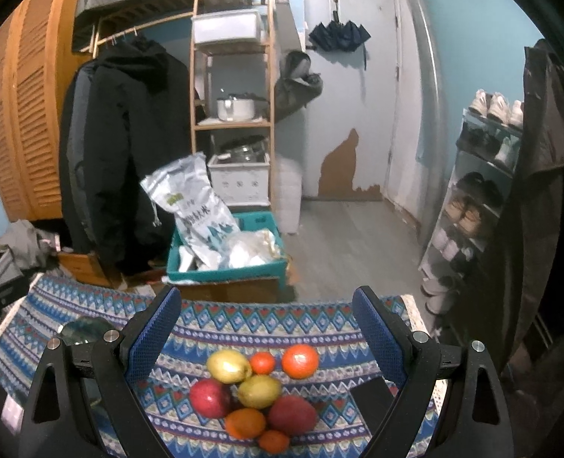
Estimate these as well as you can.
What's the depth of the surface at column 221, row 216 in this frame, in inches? 29.5 inches.
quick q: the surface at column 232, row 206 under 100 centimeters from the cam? Yes.
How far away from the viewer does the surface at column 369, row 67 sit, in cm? 125.3 centimeters.
